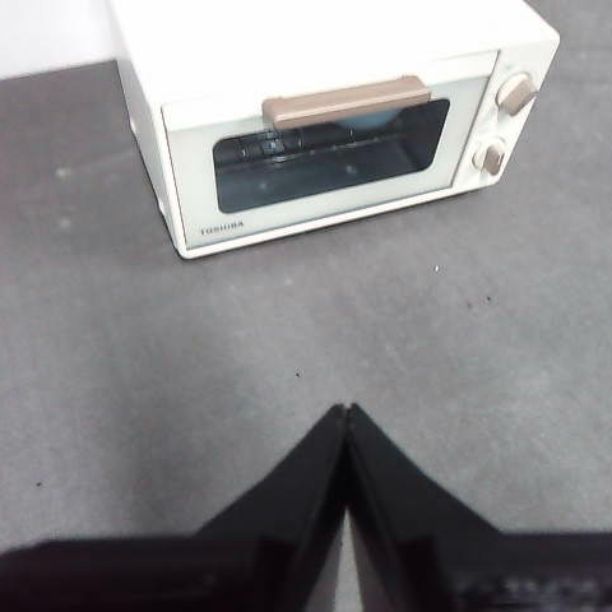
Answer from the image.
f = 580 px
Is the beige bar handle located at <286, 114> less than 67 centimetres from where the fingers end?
Yes
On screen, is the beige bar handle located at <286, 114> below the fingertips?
No
